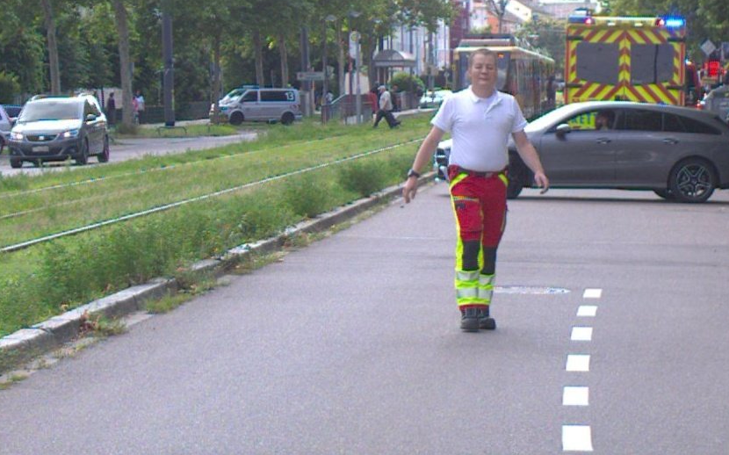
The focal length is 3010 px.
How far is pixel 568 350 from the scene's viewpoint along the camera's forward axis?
17715 mm

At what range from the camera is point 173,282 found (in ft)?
68.9

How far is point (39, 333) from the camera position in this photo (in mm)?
17070

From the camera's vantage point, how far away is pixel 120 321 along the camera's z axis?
18146mm

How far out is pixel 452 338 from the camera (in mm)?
18281

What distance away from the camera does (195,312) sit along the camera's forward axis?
19.9 m

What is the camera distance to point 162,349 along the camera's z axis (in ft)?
56.5

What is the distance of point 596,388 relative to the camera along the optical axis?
50.5 ft

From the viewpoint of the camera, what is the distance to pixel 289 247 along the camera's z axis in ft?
89.6
